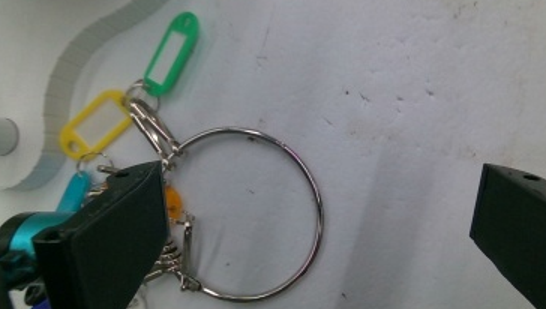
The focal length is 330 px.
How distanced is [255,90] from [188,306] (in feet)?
0.385

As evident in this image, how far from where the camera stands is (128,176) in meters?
0.086

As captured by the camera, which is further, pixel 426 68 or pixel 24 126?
pixel 24 126

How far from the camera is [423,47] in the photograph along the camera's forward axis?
0.153 metres

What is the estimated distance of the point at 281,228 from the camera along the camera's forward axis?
16.2 centimetres

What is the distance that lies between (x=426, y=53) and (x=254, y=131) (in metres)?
0.092

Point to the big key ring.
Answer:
(258, 215)

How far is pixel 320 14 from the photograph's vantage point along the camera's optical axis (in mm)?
165

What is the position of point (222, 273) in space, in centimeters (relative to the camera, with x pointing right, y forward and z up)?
(-2.6, 16.7, -6.1)

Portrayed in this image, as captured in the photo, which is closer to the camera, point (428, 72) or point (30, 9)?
point (428, 72)

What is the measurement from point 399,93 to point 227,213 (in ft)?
0.342

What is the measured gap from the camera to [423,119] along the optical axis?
0.152m

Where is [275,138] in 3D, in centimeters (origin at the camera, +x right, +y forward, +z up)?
(0.1, 16.5, 0.8)

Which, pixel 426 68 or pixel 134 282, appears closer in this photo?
pixel 134 282

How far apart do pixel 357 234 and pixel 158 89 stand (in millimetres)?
127

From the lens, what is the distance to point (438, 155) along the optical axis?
0.490 feet

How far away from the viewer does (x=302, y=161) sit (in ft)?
0.530

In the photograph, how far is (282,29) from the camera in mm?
168
